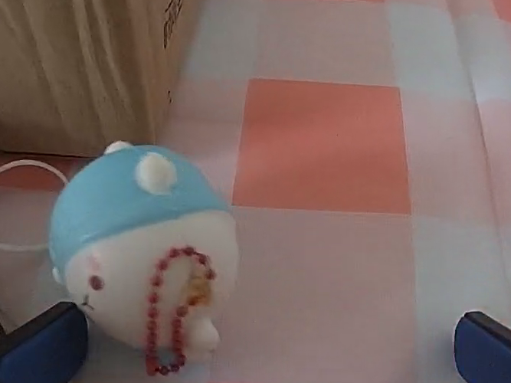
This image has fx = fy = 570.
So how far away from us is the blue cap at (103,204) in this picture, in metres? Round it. 0.12
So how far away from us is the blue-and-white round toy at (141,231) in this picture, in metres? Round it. 0.12
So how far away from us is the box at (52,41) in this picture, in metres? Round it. 0.13
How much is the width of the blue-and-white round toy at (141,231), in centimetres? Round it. 5
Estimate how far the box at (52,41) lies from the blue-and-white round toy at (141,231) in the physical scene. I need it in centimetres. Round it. 6
